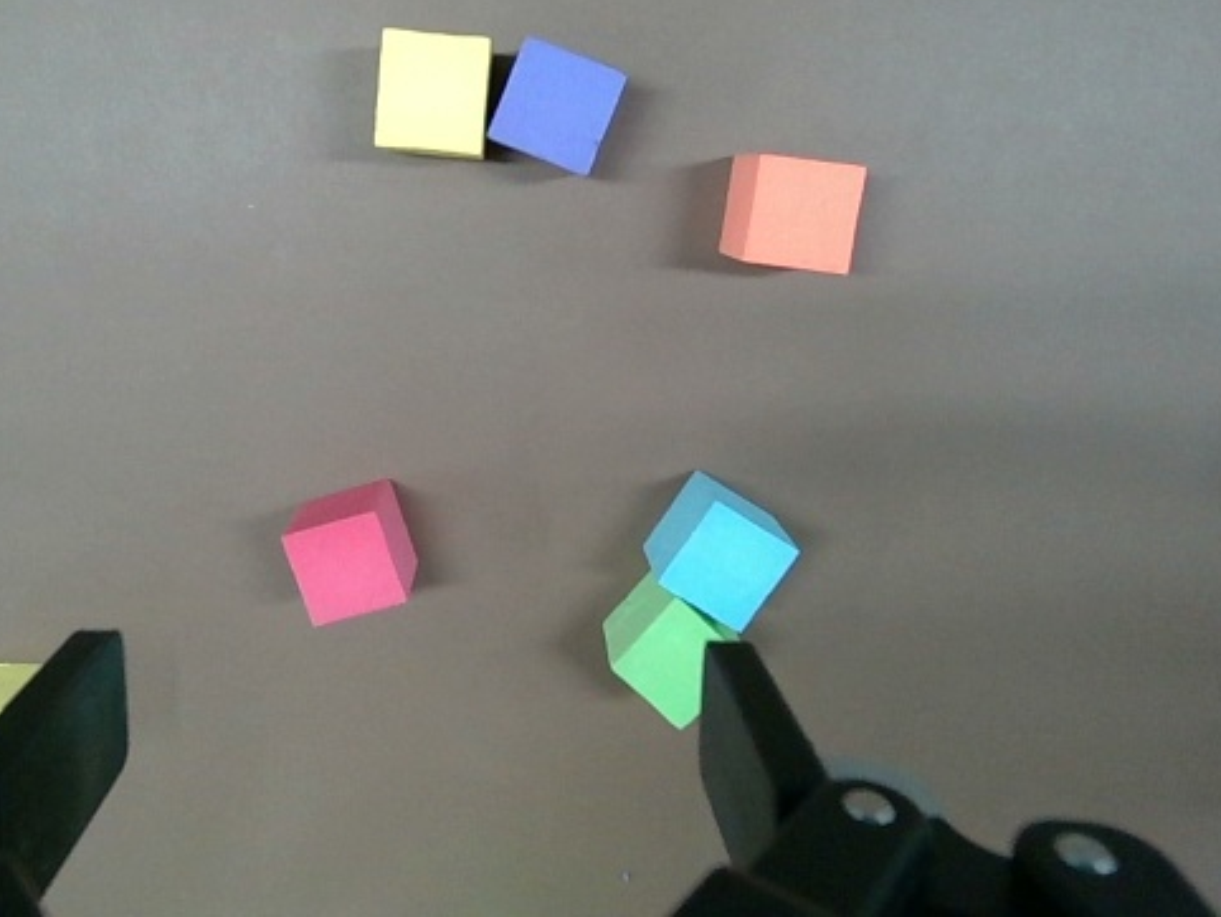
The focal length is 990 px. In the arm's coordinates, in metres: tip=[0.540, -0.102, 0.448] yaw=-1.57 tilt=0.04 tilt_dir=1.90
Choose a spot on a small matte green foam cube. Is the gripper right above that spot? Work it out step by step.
Small matte green foam cube: pixel (657, 637)
Spot straight below the gripper: (486, 346)
Error right in the picture ≈ 0.098 m
Error up in the picture ≈ -0.166 m
Picture right, in the arm's axes = (cos(yaw), sin(yaw)) = (cos(-1.57), sin(-1.57)) = (0.001, -1.000)
Picture up, in the arm's axes = (-sin(yaw), cos(yaw)) = (1.000, 0.001)
Move = error right * picture right + error up * picture up = 0.098 * (0.001, -1.000) + (-0.166) * (1.000, 0.001) = (-0.166, -0.098) m
Target = tip + move = (0.540, -0.102) + (-0.166, -0.098) = (0.374, -0.200) m
Distance to move = sqrt((-0.166)^2 + (-0.098)^2) = 0.193 m
Lined up (within 0.02 m)? 0.193 >= 0.02, so no
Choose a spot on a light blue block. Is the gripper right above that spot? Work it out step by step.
Light blue block: pixel (718, 550)
Spot straight below the gripper: (486, 346)
Error right in the picture ≈ 0.133 m
Error up in the picture ≈ -0.114 m
Picture right, in the arm's axes = (cos(yaw), sin(yaw)) = (cos(-1.57), sin(-1.57)) = (0.001, -1.000)
Picture up, in the arm's axes = (-sin(yaw), cos(yaw)) = (1.000, 0.001)
Move = error right * picture right + error up * picture up = 0.133 * (0.001, -1.000) + (-0.114) * (1.000, 0.001) = (-0.114, -0.133) m
Target = tip + move = (0.540, -0.102) + (-0.114, -0.133) = (0.426, -0.235) m
Distance to move = sqrt((-0.114)^2 + (-0.133)^2) = 0.175 m
Lined up (within 0.02 m)? 0.175 >= 0.02, so no
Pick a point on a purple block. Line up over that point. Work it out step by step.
Purple block: pixel (561, 94)
Spot straight below the gripper: (486, 346)
Error right in the picture ≈ 0.045 m
Error up in the picture ≈ 0.145 m
Picture right, in the arm's axes = (cos(yaw), sin(yaw)) = (cos(-1.57), sin(-1.57)) = (0.001, -1.000)
Picture up, in the arm's axes = (-sin(yaw), cos(yaw)) = (1.000, 0.001)
Move = error right * picture right + error up * picture up = 0.045 * (0.001, -1.000) + 0.145 * (1.000, 0.001) = (0.145, -0.045) m
Target = tip + move = (0.540, -0.102) + (0.145, -0.045) = (0.685, -0.147) m
Distance to move = sqrt(0.145^2 + (-0.045)^2) = 0.152 m
Lined up before moving (within 0.02 m)? 0.152 >= 0.02, so no
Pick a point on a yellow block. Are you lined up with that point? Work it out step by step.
Yellow block: pixel (431, 74)
Spot straight below the gripper: (486, 346)
Error right in the picture ≈ -0.025 m
Error up in the picture ≈ 0.158 m
Picture right, in the arm's axes = (cos(yaw), sin(yaw)) = (cos(-1.57), sin(-1.57)) = (0.001, -1.000)
Picture up, in the arm's axes = (-sin(yaw), cos(yaw)) = (1.000, 0.001)
Move = error right * picture right + error up * picture up = -0.025 * (0.001, -1.000) + 0.158 * (1.000, 0.001) = (0.158, 0.025) m
Target = tip + move = (0.540, -0.102) + (0.158, 0.025) = (0.698, -0.077) m
Distance to move = sqrt(0.158^2 + 0.025^2) = 0.160 m
Lined up (within 0.02 m)? 0.160 >= 0.02, so no
